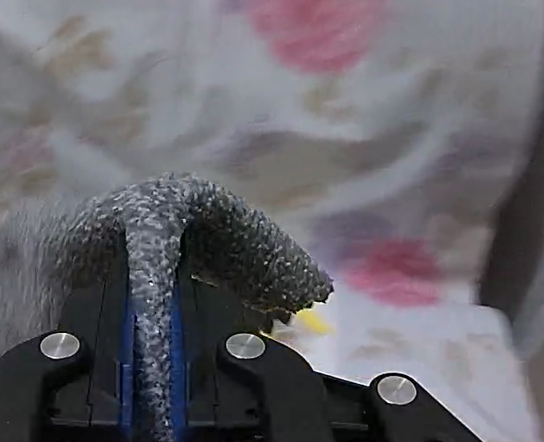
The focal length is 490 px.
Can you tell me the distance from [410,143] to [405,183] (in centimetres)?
3.6

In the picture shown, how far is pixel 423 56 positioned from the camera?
363 millimetres

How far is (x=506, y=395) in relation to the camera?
332 mm

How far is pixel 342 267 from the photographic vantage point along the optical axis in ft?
1.53

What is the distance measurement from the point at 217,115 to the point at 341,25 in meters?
0.12

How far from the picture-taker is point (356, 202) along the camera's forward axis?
429 mm

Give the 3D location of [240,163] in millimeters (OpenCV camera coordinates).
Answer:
(-27, -48, 412)

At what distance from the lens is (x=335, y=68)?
372mm

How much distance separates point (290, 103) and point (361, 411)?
12.95 inches

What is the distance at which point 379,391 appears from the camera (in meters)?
0.08

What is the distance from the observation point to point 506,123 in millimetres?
376

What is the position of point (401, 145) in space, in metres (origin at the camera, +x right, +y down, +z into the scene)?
(0.109, -0.058, 0.394)

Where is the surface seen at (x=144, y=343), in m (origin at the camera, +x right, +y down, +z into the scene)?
(-0.024, 0.025, 0.095)

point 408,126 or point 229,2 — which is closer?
point 229,2

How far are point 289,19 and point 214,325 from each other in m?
0.32

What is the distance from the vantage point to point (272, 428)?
69 millimetres

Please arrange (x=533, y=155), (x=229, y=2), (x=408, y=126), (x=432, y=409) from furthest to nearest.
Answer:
(x=533, y=155) > (x=408, y=126) > (x=229, y=2) > (x=432, y=409)

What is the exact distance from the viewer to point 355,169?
41.0cm

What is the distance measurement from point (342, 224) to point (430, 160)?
0.10m

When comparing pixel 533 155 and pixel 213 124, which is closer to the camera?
pixel 213 124

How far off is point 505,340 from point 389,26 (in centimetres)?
27.6

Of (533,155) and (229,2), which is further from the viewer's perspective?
(533,155)

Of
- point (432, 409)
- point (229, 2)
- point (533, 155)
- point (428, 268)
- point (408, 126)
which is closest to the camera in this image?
point (432, 409)
